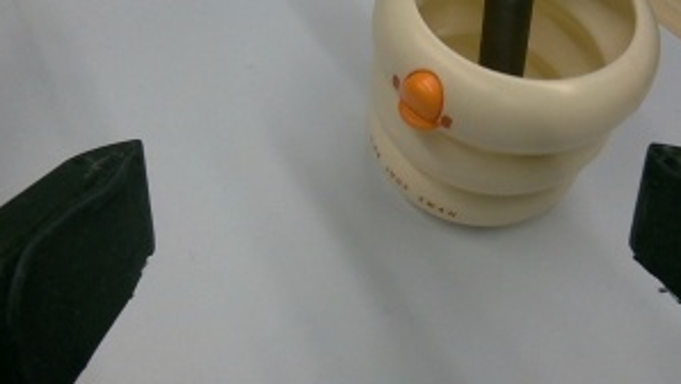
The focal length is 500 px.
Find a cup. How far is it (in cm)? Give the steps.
Position in the image: (490, 136)
Endpoints: (376, 49), (625, 117)
Apparent size = √((625 - 376)² + (117 - 49)²) = 258 px
True size ≈ 8.6 cm
Distance = focal length × true size / apparent size = 500 × 8.6 / 258 = 16.7 cm
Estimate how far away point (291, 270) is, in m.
0.222
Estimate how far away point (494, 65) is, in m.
0.194
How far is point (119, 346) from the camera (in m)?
0.205
